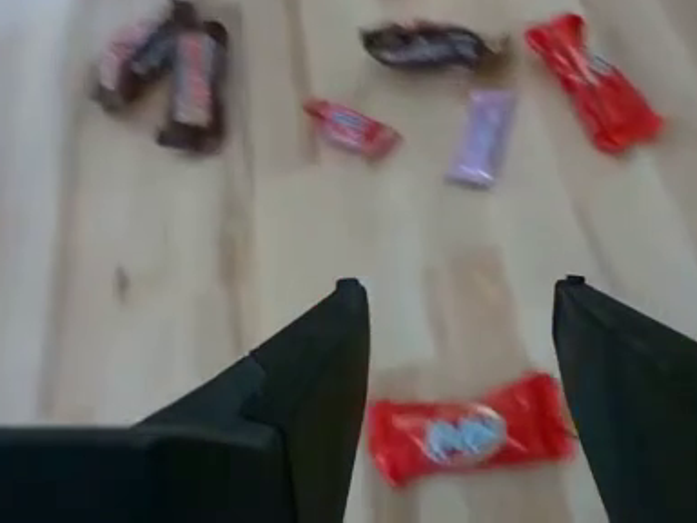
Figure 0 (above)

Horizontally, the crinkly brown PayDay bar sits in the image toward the left.
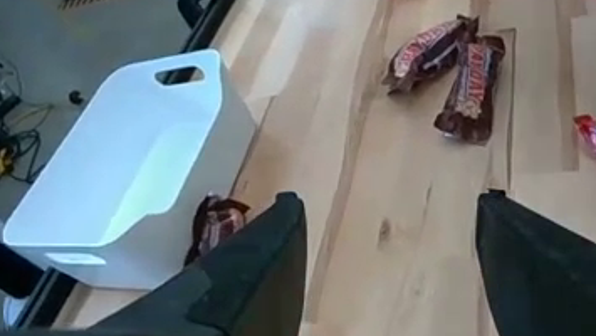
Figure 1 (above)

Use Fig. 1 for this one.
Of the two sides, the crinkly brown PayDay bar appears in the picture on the right.
